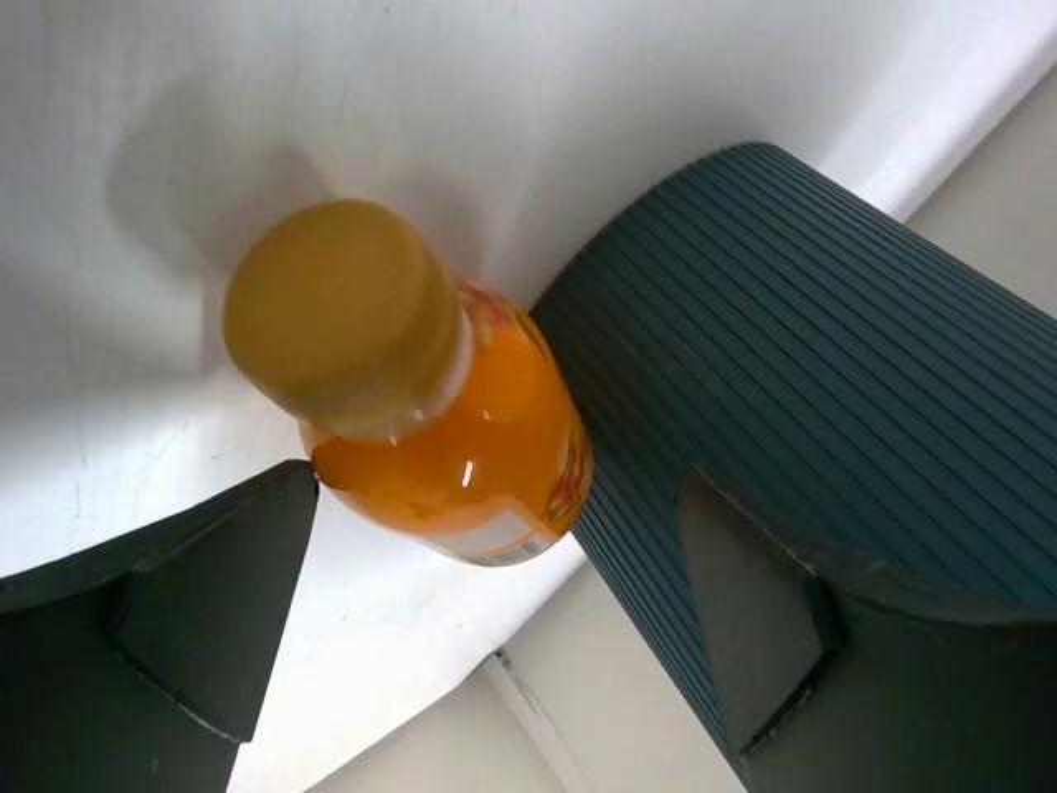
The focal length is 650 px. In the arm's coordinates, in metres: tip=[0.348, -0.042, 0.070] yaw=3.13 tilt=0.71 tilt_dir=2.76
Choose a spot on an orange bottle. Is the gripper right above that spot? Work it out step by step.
Orange bottle: at (421, 397)
Going straight down, the gripper lands at: (492, 475)
Gap right in the picture ≈ -0.006 m
Gap up in the picture ≈ 0.033 m
Picture right, in the arm's axes = (cos(yaw), sin(yaw)) = (cos(3.13), sin(3.13)) = (-1.000, 0.012)
Picture up, in the arm's axes = (-sin(yaw), cos(yaw)) = (-0.012, -1.000)
Move = gap right × picture right + gap up × picture up = -0.006 × (-1.000, 0.012) + 0.033 × (-0.012, -1.000) = (0.006, -0.033) m
New position = tip + move = (0.348, -0.042) + (0.006, -0.033) = (0.354, -0.075) m
Distance to move = √(0.006² + (-0.033)²) = 0.034 m
Lined up (within 0.02 m)? 0.034 ≥ 0.02, so no
